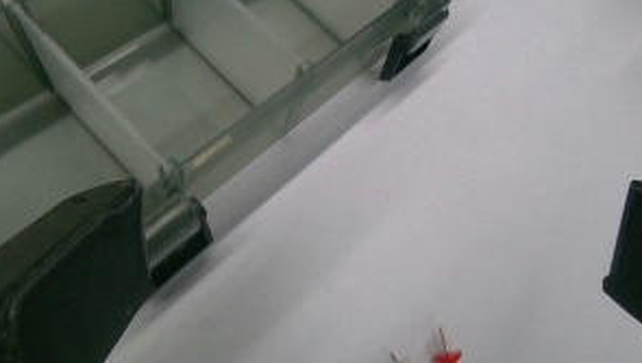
Input: Distance of the spot at [445, 114] from the lens, in cm? Just the number.
Output: 19.4
Input: Check: the spot at [175, 361] nearer than 10 centimetres to camera? Reply YES or NO.
Output: NO
Input: Determine whether the spot at [488, 116] is located at a distance greater than 40 centimetres from the camera. Reply YES or NO.
Output: NO
Input: Please tell me the depth of the spot at [334, 68] as seen from the camera. Measure in cm. Just the number.
Output: 14.4
Input: How far back from the lens is the spot at [249, 246], in cm? Just the number.
Output: 15.5
Input: Report the depth value at the spot at [460, 235]. Measure in cm. Just the number.
Output: 17.4
Input: How far back from the lens is the spot at [397, 359], in cm? Just the number.
Output: 15.1
